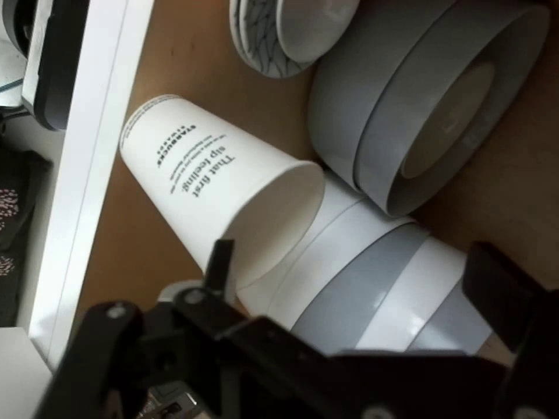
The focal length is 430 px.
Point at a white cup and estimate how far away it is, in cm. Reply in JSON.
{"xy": [232, 190], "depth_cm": 18.2}
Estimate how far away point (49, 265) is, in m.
0.305
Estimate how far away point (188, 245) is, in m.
0.206
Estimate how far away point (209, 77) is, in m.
0.251
